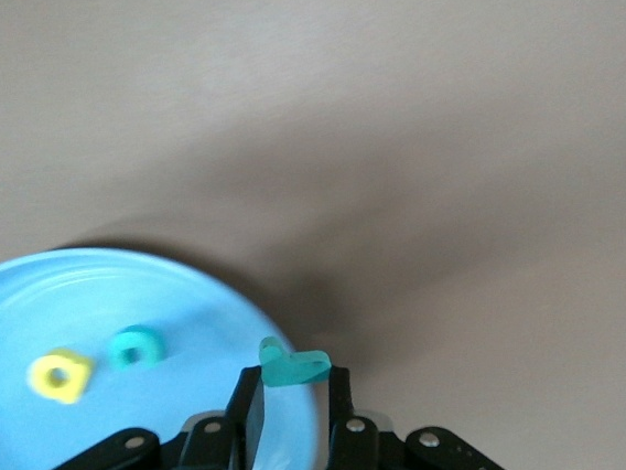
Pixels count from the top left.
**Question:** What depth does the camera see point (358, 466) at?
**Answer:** ~94 mm

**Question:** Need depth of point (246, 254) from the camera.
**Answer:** ~212 mm

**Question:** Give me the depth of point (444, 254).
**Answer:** ~220 mm

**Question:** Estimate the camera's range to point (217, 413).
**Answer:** ~135 mm

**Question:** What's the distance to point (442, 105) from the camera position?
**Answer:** ~199 mm

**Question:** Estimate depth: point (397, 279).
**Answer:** ~222 mm

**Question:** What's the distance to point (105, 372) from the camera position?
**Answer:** ~217 mm

